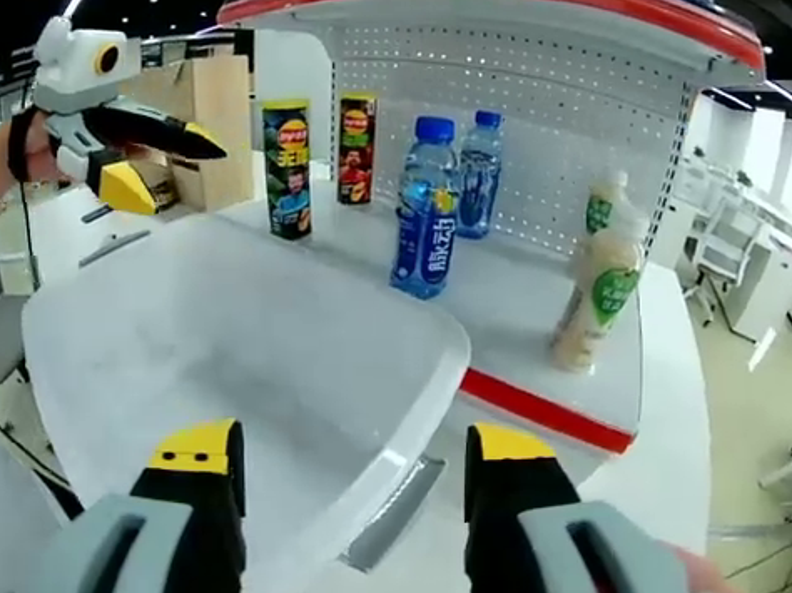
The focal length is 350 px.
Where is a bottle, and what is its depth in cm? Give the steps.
Pixel: (430, 187)
Endpoints: (399, 205), (457, 210)
Apparent size = sqrt((457 - 399)^2 + (210 - 205)^2) = 58 px
Actual size: about 6.2 cm
Depth = focal length * actual size / apparent size = 350 * 6.2 / 58 = 37.4 cm
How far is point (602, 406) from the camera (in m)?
0.268
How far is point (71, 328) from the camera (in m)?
0.323
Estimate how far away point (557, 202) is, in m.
0.542
